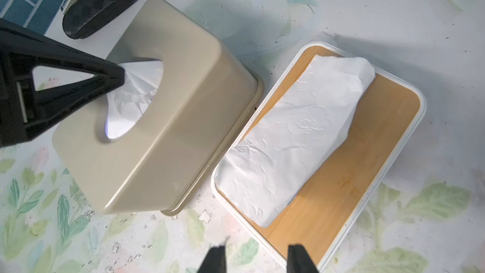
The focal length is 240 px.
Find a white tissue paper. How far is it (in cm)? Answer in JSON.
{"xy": [263, 170], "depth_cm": 16.8}
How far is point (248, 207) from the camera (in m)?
0.16
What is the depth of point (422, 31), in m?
0.28
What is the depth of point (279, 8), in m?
0.36
